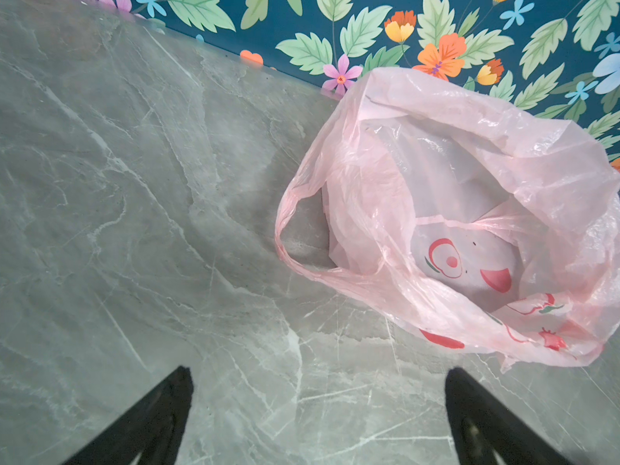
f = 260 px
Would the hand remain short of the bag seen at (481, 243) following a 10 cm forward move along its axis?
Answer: Yes.
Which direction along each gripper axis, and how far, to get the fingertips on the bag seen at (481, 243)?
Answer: Right by 23.1 cm, down by 8.9 cm, forward by 26.2 cm.
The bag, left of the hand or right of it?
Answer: right
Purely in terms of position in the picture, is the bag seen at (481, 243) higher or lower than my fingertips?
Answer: Higher.
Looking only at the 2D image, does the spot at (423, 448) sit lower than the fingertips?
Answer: Yes.
